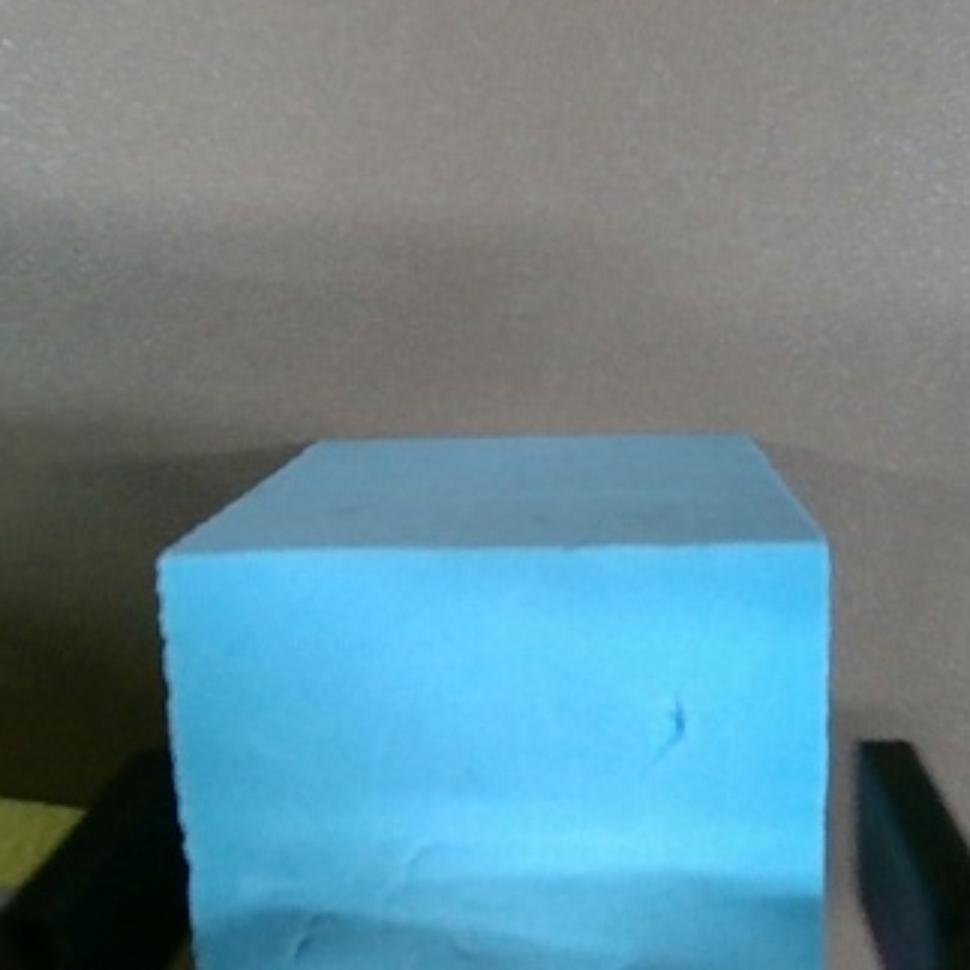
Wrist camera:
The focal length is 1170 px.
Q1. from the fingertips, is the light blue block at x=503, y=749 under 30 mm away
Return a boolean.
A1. False

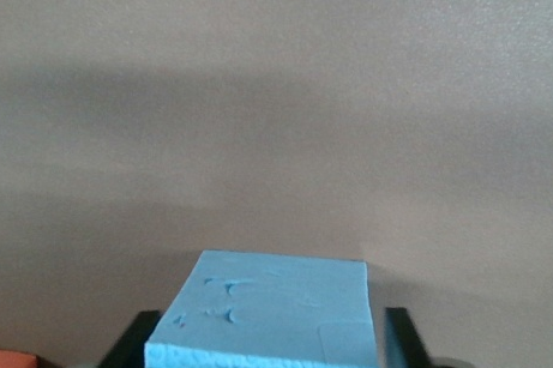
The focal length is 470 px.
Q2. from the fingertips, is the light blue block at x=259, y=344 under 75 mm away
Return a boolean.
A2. True

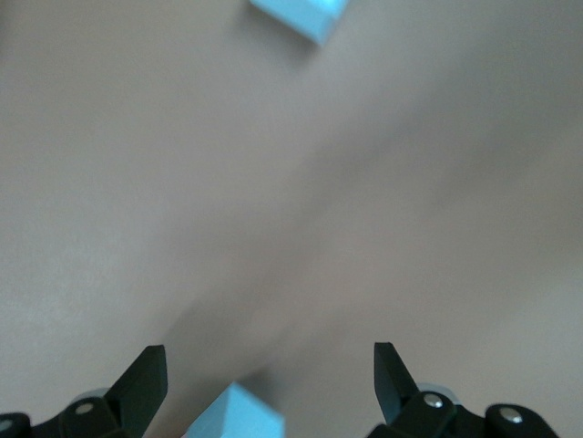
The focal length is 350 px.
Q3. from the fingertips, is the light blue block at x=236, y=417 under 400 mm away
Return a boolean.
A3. True

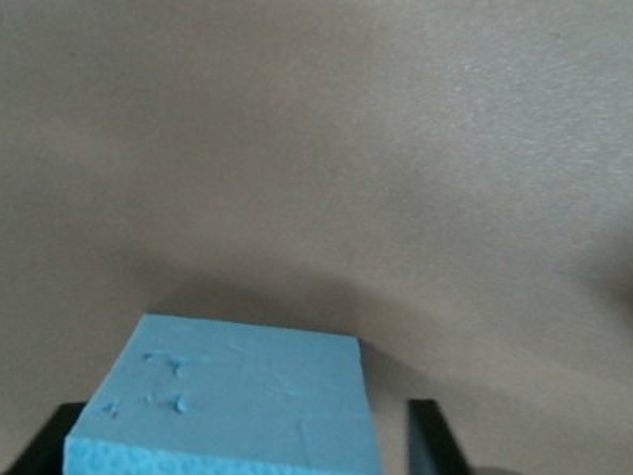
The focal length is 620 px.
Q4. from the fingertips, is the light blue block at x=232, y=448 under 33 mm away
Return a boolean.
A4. False

